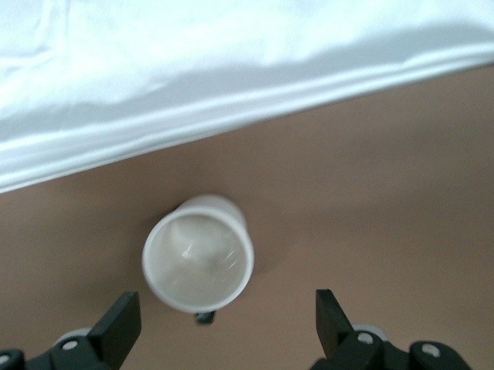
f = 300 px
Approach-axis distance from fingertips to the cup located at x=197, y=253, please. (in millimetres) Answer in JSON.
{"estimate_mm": 165}

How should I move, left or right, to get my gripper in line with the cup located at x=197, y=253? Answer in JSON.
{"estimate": "left"}

